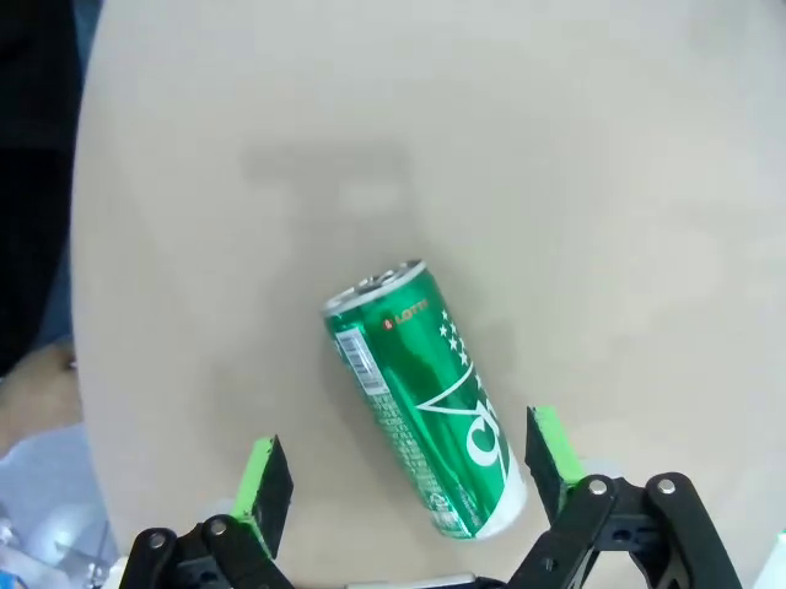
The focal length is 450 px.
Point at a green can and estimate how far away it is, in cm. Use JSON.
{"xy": [391, 325], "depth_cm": 16.7}
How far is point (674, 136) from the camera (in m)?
0.21
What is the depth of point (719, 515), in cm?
25.9
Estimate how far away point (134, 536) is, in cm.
23.5
